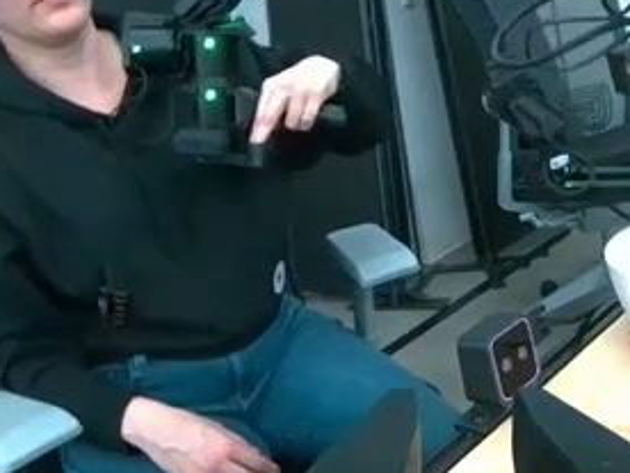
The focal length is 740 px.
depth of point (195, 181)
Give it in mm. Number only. 849
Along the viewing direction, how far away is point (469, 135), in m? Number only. 2.949
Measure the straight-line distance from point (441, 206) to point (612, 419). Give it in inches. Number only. 105.9
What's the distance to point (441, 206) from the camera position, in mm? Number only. 3075
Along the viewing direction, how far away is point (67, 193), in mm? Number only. 806
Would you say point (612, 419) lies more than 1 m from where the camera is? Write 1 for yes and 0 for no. 0
